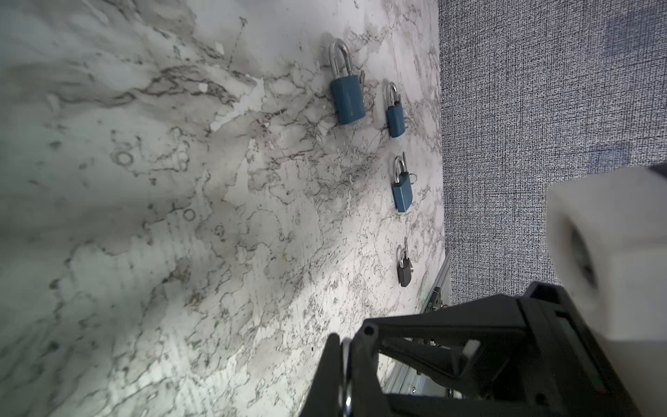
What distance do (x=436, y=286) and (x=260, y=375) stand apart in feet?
1.667

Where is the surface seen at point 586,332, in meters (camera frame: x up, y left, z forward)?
(-0.049, -0.108, 0.103)

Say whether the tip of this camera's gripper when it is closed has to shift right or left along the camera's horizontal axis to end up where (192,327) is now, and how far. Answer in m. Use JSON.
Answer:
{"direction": "left", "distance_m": 0.071}

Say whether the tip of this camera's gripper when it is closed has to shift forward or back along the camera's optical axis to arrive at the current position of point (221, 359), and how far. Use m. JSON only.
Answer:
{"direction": "forward", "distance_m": 0.028}

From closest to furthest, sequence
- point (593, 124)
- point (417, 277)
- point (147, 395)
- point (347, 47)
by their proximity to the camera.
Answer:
1. point (147, 395)
2. point (347, 47)
3. point (417, 277)
4. point (593, 124)

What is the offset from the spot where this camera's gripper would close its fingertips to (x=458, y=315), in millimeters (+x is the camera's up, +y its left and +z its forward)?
(3, -59, 24)

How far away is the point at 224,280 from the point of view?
124 millimetres

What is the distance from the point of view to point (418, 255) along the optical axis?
437 millimetres

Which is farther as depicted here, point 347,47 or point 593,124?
point 593,124

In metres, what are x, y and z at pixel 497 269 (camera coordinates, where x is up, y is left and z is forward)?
(-0.151, -0.445, 0.677)

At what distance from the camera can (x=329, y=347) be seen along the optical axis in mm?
83

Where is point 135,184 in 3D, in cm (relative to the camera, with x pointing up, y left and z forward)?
(1.1, 8.3, 9.3)

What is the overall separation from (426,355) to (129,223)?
0.527 ft

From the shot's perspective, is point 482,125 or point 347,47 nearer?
point 347,47

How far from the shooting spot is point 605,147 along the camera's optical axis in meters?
0.517

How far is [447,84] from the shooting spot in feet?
2.131

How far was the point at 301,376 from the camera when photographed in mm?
173

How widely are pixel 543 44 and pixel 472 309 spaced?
70.8cm

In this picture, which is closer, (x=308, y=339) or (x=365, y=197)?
(x=308, y=339)

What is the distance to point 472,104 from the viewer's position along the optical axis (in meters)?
0.630

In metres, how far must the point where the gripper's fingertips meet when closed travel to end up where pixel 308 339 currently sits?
0.097

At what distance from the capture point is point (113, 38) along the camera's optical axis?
8.7 cm

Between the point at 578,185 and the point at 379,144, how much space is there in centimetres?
23.5

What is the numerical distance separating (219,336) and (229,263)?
3.5cm

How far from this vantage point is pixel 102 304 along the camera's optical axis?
0.279ft

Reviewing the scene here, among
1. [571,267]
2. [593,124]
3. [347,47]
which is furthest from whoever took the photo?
[593,124]

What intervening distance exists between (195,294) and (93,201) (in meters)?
0.053
